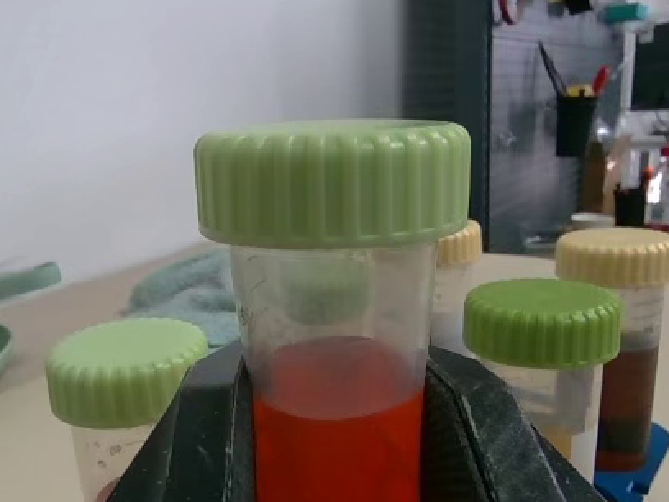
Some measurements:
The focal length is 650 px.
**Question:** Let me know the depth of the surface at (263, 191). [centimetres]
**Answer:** The camera is 7 centimetres from the surface at (263, 191).

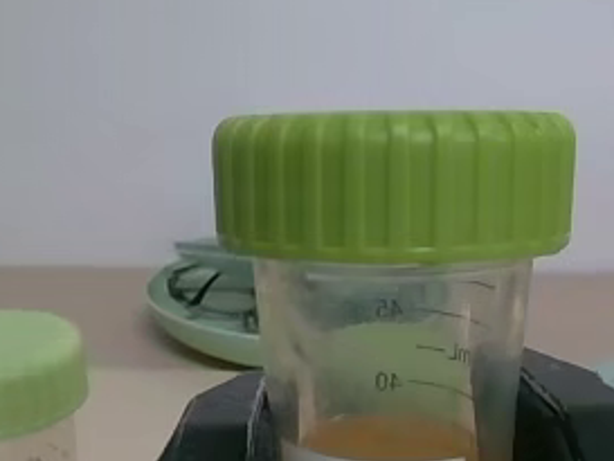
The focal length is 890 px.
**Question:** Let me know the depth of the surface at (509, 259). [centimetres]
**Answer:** The camera is 8 centimetres from the surface at (509, 259).

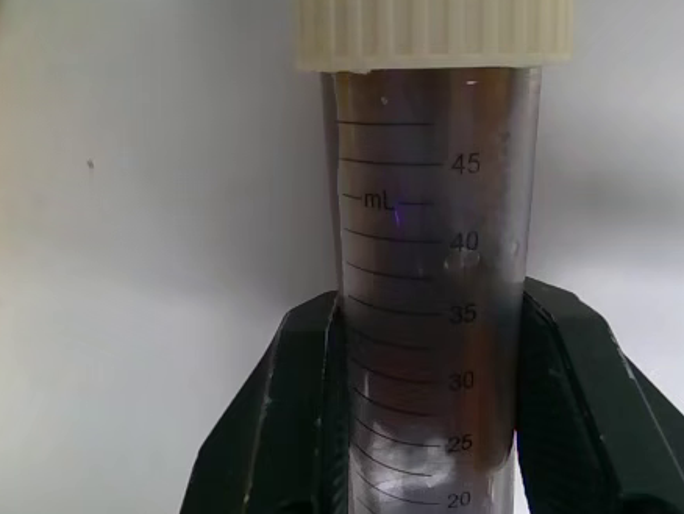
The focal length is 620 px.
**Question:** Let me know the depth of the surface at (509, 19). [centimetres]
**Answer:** The camera is 7 centimetres from the surface at (509, 19).

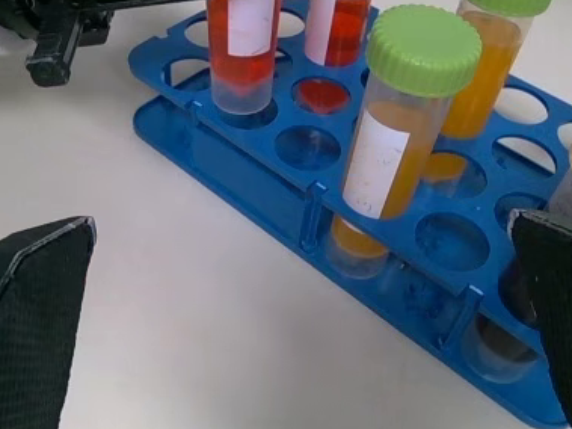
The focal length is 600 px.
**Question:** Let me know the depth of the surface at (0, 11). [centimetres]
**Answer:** The camera is 20 centimetres from the surface at (0, 11).

